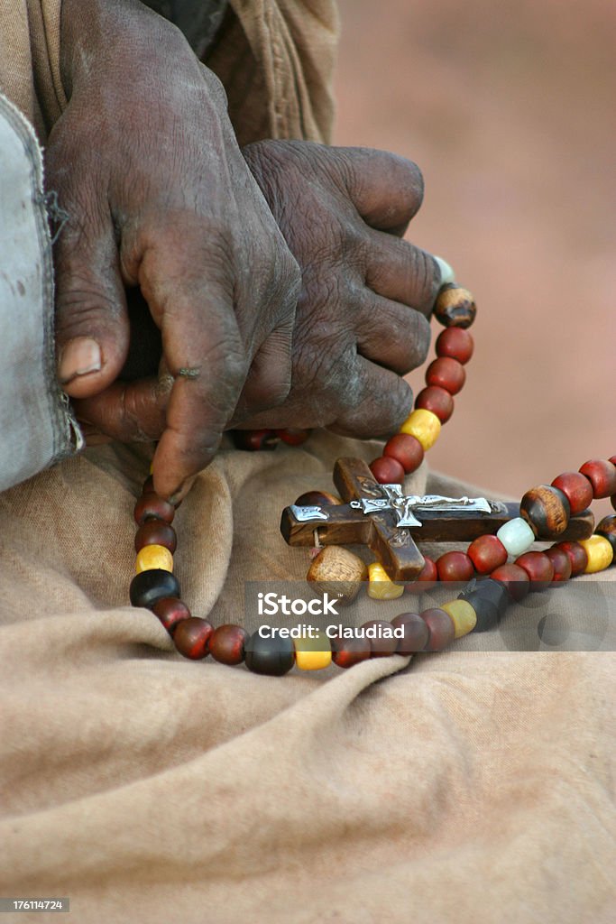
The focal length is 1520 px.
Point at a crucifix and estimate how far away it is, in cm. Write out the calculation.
Location: (399, 516)
Opposite edges: (282, 516), (590, 525)
Span in pixels = sqrt((590 - 282)**2 + (525 - 516)**2) = 308 px
Physical span ~ 9.3 cm
Depth = focal length * physical span / span in pixels = 1520 * 9.3 / 308 = 45.9 cm
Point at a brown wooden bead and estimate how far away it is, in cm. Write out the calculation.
Location: (545, 511)
Opposite edges: (535, 488), (556, 536)
Span in pixels = sqrt((556 - 535)**2 + (536 - 488)**2) = 52 px
Physical span ~ 1.6 cm
Depth = focal length * physical span / span in pixels = 1520 * 1.6 / 52 = 46.8 cm
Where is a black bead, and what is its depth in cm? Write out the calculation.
Location: (486, 602)
Opposite edges: (482, 580), (491, 627)
Span in pixels = sqrt((491 - 482)**2 + (627 - 580)**2) = 48 px
Physical span ~ 1.4 cm
Depth = focal length * physical span / span in pixels = 1520 * 1.4 / 48 = 44.3 cm
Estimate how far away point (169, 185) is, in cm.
40.1
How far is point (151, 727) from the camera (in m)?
0.365
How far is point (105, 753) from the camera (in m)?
0.361
